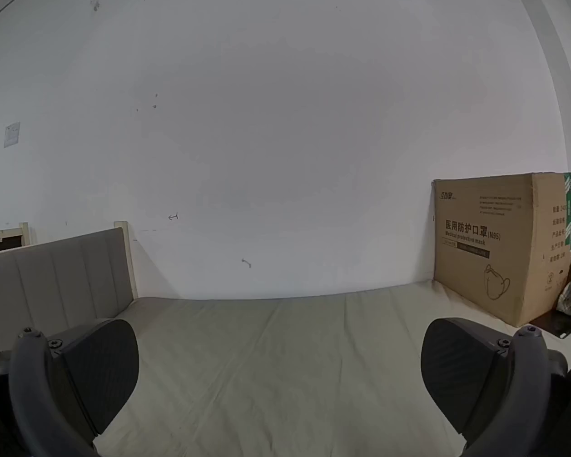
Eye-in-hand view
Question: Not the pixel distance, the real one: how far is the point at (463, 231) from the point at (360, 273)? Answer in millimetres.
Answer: about 500mm

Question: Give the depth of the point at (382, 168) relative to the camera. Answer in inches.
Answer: about 43.7in

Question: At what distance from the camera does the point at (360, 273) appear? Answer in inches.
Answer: about 46.1in

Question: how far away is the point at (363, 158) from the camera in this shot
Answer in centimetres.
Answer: about 110.3cm

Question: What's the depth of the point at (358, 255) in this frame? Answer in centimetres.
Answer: about 116.1cm

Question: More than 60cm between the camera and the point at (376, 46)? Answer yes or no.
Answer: yes

